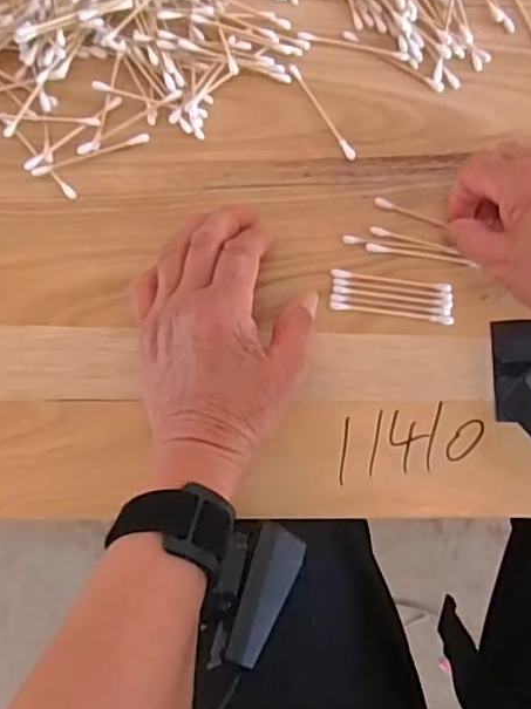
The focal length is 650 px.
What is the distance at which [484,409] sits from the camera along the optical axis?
0.37 metres

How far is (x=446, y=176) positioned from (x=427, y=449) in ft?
0.55

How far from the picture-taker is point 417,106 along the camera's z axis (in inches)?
15.64

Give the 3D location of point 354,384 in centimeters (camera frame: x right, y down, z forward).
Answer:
(5.2, 1.7, 37.8)

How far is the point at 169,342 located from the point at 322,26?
22.6 centimetres

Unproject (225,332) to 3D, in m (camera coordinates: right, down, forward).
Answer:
(-0.019, -0.011, 0.327)

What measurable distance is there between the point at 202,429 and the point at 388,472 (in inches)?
4.49

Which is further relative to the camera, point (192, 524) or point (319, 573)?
point (319, 573)

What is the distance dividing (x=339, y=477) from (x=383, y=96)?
9.26 inches

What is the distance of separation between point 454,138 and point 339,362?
0.522 ft

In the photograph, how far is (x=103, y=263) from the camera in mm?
395

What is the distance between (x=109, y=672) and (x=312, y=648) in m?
0.17

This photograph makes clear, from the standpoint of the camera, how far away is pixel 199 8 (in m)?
0.40

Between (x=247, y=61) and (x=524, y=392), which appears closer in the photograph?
(x=524, y=392)

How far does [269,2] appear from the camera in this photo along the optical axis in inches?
16.03

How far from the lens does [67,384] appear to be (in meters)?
0.39

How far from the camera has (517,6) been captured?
39.9 centimetres

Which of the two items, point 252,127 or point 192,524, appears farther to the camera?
point 252,127

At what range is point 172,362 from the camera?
34.7 centimetres

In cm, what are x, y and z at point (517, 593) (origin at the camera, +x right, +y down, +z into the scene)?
(16.1, 15.2, 40.9)

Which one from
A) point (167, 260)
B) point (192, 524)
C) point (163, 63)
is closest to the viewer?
point (192, 524)

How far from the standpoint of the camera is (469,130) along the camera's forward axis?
39.6 cm

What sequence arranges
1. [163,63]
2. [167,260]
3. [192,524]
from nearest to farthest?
[192,524], [167,260], [163,63]
